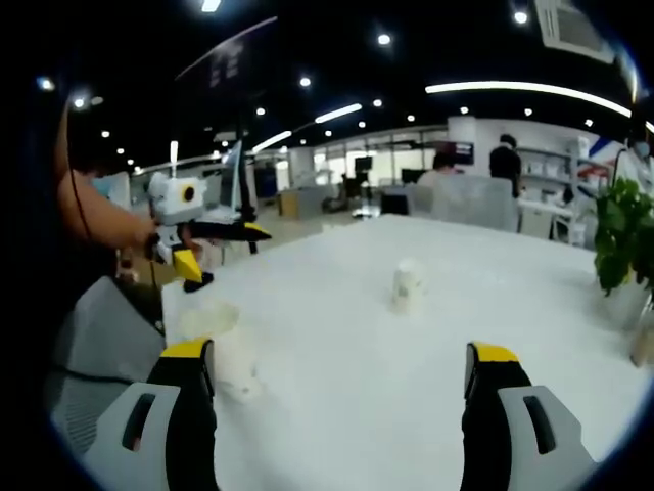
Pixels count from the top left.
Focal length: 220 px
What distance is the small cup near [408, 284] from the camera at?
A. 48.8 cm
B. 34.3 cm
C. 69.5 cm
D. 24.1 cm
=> B
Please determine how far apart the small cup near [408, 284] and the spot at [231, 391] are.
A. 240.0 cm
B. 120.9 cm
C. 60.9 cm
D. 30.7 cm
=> D
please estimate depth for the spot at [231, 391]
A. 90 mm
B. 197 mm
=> B
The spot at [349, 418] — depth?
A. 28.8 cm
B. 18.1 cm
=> B
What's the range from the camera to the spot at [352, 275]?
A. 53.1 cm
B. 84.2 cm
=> A
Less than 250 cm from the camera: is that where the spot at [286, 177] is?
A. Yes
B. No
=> B
